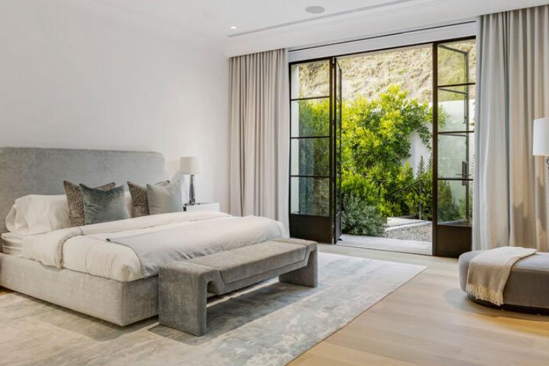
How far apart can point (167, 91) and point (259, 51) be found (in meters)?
1.45

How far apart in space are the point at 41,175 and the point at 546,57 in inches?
203

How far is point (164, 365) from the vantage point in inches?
104

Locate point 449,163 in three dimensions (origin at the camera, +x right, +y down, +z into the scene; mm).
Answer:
(2094, -231, 5155)

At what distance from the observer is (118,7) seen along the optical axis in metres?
5.19

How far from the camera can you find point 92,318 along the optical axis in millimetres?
3473

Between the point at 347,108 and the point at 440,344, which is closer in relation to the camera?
the point at 440,344

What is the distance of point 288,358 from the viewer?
2661 mm

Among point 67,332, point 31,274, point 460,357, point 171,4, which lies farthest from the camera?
point 171,4

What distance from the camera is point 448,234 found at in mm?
5176

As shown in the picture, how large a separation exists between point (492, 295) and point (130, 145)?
14.0 ft

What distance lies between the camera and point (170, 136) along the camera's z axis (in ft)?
19.7

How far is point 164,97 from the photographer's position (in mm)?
5928

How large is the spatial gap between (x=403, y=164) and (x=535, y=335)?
19.4ft

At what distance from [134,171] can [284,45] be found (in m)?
2.61

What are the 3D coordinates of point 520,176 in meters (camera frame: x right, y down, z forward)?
(2.57, -0.07, 4.42)

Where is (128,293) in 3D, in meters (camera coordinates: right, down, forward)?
(-0.96, 0.74, 3.17)

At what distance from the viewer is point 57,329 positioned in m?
3.26

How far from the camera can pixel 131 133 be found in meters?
5.56

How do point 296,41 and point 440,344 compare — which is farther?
point 296,41

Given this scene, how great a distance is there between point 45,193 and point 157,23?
2.46m

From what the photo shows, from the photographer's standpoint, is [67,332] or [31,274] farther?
[31,274]

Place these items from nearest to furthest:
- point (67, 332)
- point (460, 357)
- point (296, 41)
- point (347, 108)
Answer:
1. point (460, 357)
2. point (67, 332)
3. point (296, 41)
4. point (347, 108)
